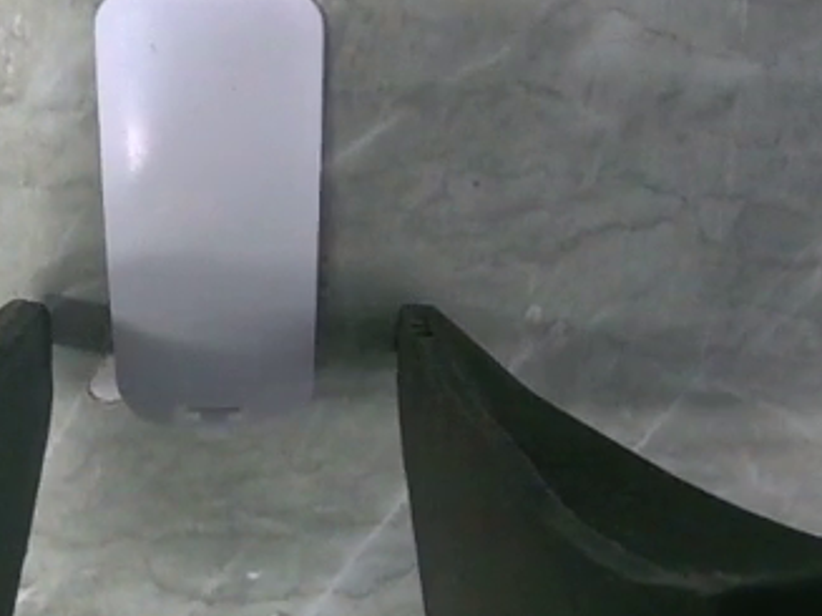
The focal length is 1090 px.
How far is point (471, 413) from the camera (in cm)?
9.9
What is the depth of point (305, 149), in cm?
13.8
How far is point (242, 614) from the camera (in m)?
0.18
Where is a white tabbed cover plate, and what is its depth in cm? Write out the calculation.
Location: (212, 54)
Edge pixels: (104, 203), (320, 203)
Apparent size = 320 − 104 = 216 px
Real size ≈ 2.8 cm
Depth = focal length × real size / apparent size = 1090 × 2.8 / 216 = 14.1 cm
